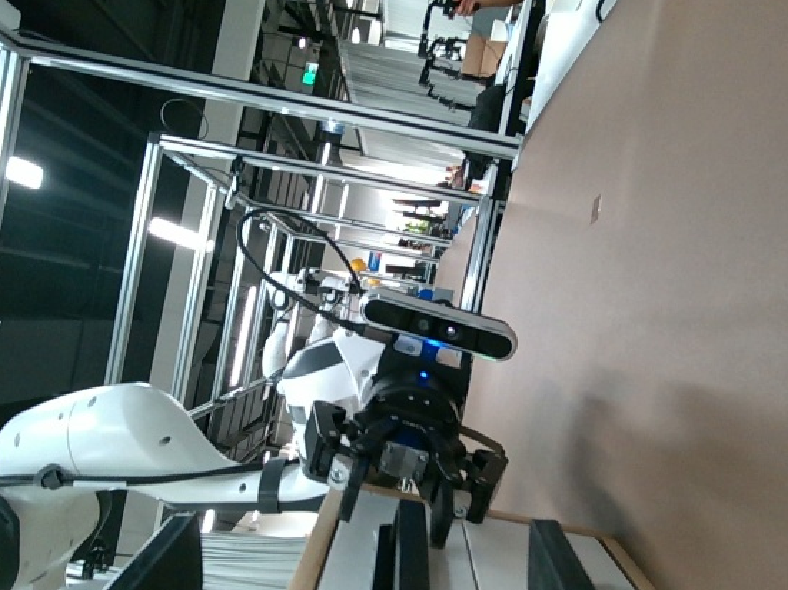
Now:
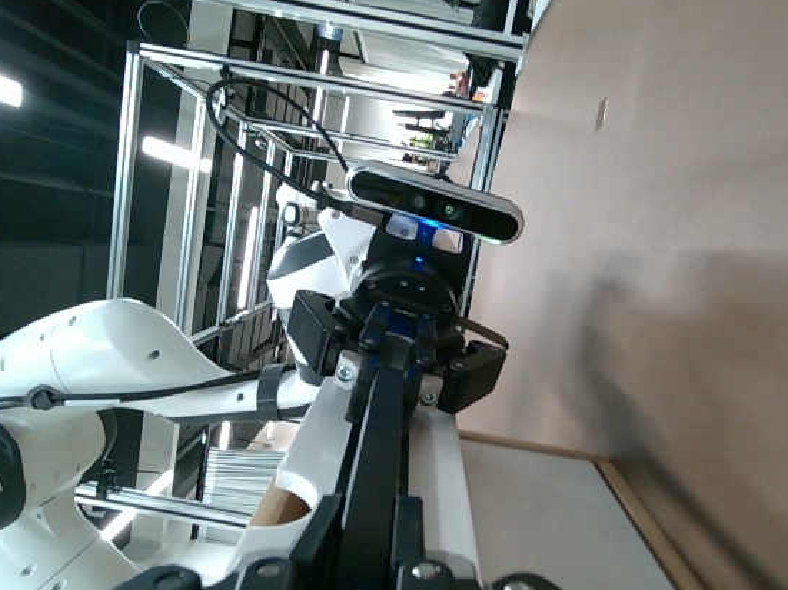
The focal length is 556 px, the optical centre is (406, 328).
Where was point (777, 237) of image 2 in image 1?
[758, 319]
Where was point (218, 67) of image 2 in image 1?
[229, 157]
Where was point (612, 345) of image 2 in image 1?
[615, 418]
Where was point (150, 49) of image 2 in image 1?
[170, 140]
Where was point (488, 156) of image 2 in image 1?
[484, 243]
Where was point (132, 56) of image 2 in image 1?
[152, 146]
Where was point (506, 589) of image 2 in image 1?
on the gripper
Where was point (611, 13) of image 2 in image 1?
[601, 123]
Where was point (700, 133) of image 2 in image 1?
[686, 229]
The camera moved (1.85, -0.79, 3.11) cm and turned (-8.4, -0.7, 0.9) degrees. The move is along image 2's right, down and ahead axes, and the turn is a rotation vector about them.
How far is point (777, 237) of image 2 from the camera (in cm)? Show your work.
Same point in image 1: (758, 319)
Lens distortion: small
Without the rotation = (758, 319) rotated by (8.4, 0.7, -0.9) degrees = (772, 231)
Parallax in y = 231 - 237 = -6 px, too small to triangulate
Depth by eye: about 24.6 cm
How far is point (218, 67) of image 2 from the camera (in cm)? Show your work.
Same point in image 1: (229, 157)
Lens distortion: small
Without the rotation = (229, 157) rotated by (8.4, 0.7, -0.9) degrees = (223, 67)
Parallax in x = 223 - 218 = 5 px, too small to triangulate
Depth by eye: about 180.6 cm
